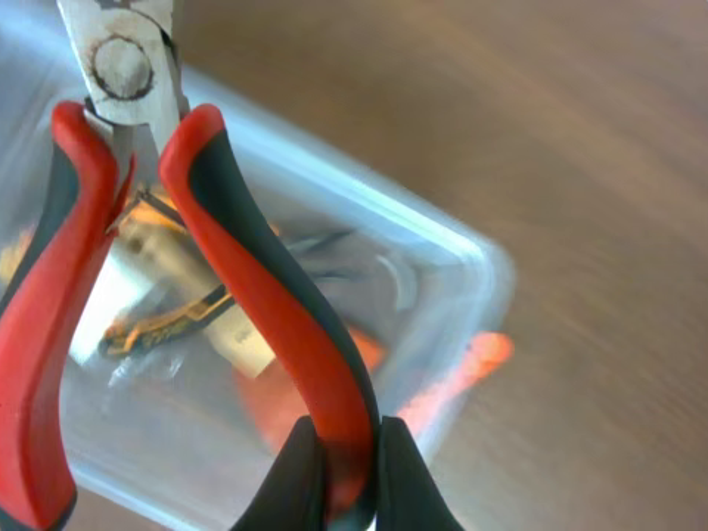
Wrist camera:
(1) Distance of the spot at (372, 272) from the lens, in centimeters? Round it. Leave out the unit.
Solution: 33
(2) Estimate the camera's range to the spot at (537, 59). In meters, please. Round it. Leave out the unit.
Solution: 0.34
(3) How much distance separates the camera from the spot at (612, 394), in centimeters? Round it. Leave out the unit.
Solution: 33
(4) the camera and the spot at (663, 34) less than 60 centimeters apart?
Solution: yes
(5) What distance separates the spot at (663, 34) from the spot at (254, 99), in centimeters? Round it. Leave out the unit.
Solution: 29
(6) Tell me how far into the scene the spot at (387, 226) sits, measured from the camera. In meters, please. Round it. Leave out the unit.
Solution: 0.33
